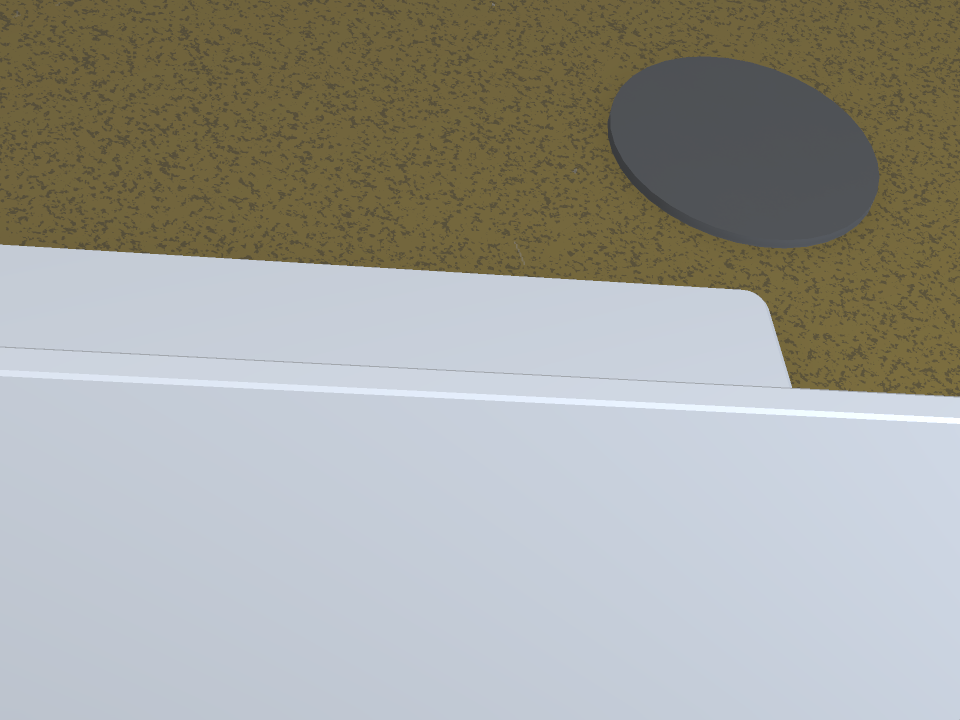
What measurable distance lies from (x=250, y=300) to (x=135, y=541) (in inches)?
9.78

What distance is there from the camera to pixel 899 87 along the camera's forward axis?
1.110m

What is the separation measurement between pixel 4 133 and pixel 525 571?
0.340 m

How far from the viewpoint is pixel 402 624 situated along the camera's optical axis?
735 mm

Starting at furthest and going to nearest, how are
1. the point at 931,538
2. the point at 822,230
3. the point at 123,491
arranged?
1. the point at 822,230
2. the point at 931,538
3. the point at 123,491

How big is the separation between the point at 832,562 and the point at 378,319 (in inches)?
9.74

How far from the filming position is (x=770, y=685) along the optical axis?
78.3cm

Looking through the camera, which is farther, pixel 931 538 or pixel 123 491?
pixel 931 538

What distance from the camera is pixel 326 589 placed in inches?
28.21

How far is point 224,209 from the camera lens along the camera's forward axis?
0.976 metres

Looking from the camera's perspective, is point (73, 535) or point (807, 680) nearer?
point (73, 535)

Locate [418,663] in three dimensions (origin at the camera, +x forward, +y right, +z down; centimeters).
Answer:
(75.3, -1.6, 8.0)

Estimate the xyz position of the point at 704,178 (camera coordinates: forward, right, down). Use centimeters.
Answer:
(103.7, 8.2, -6.6)

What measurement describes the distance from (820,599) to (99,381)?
21.6 centimetres

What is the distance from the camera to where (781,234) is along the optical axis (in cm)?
102.3

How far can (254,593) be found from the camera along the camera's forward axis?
715mm

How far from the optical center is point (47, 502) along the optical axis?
0.670 meters
